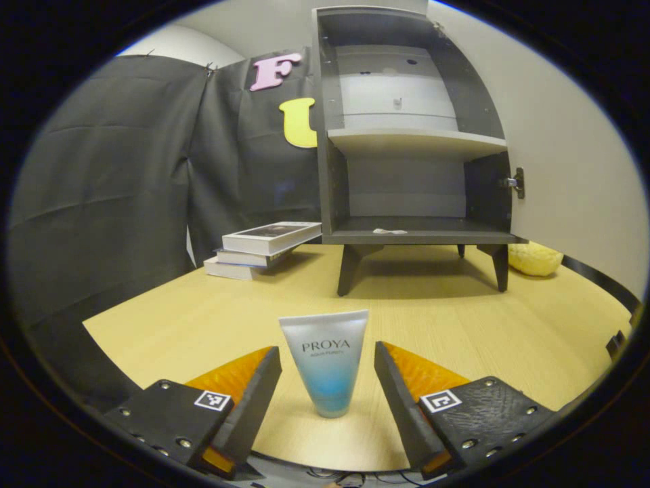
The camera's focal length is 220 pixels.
i need the depth for pixel <327, 152>
14 inches.

pixel <313, 93> vs pixel <284, 238>, which is further away
Pixel <313, 93>.

Less than 52 inches from the camera: is that where pixel <293, 105> is? (yes/no)
Yes.

Any idea how far pixel <313, 93> is from pixel <284, 238>?
34 inches.

